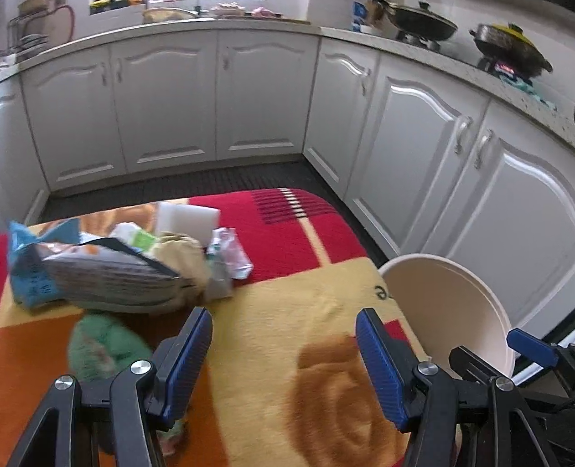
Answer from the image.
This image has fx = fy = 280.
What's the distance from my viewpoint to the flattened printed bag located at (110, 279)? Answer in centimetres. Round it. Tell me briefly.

It's about 16 centimeters away.

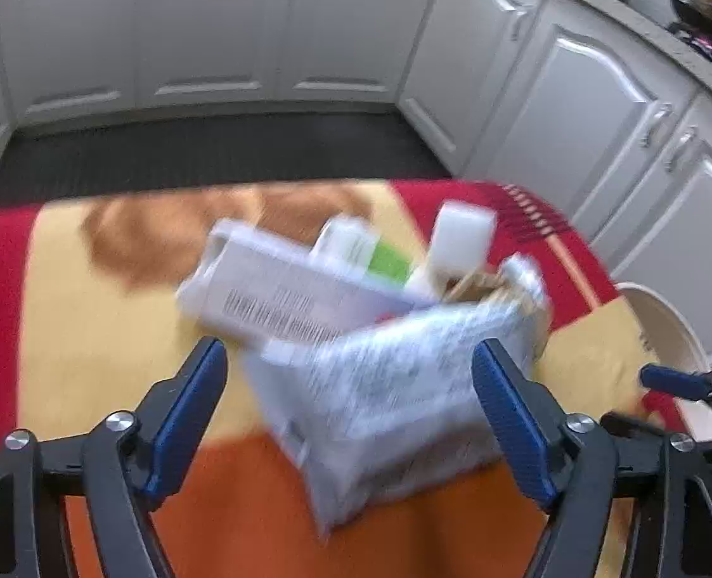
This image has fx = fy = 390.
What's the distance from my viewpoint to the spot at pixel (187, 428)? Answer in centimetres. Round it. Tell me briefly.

It's about 8 centimeters away.

